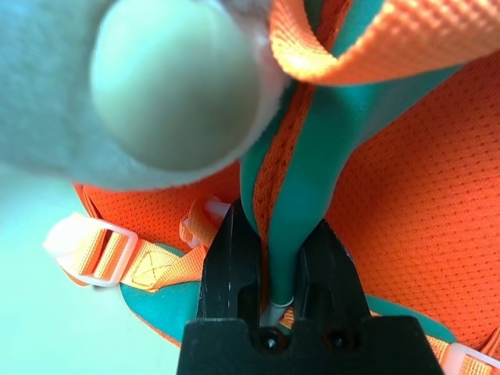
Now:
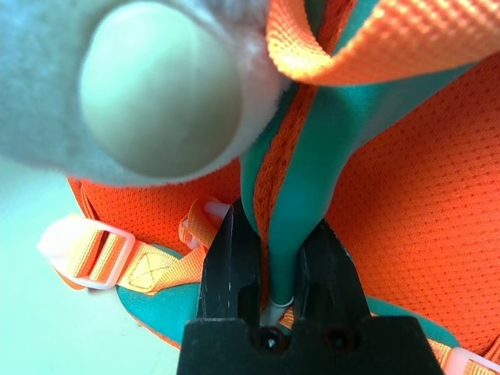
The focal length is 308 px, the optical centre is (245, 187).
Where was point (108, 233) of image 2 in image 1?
[112, 231]
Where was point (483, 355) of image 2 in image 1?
[481, 350]
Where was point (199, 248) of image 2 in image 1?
[199, 247]
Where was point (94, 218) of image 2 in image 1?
[97, 217]
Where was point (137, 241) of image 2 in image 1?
[140, 240]
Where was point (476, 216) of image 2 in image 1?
[472, 213]
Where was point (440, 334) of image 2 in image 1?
[437, 330]
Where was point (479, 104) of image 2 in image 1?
[474, 103]
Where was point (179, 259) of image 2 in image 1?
[180, 258]
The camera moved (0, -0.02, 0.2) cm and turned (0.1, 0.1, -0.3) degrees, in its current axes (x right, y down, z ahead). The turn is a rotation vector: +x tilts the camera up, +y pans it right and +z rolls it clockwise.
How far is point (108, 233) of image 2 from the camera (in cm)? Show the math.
Match in image 1: (112, 231)
Lens distortion: small
Without the rotation = (112, 231) rotated by (-0.1, -0.1, 0.3) degrees = (111, 231)
Disparity in x = 111 - 108 = 3 px, too small to triangulate
Depth by eye: about 14.0 cm
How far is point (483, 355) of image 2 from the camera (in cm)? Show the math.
Match in image 1: (481, 350)
Lens distortion: small
Without the rotation = (481, 350) rotated by (-0.1, -0.1, 0.3) degrees = (480, 352)
Disparity in x = 480 - 483 = -3 px, too small to triangulate
Depth by eye: about 11.2 cm
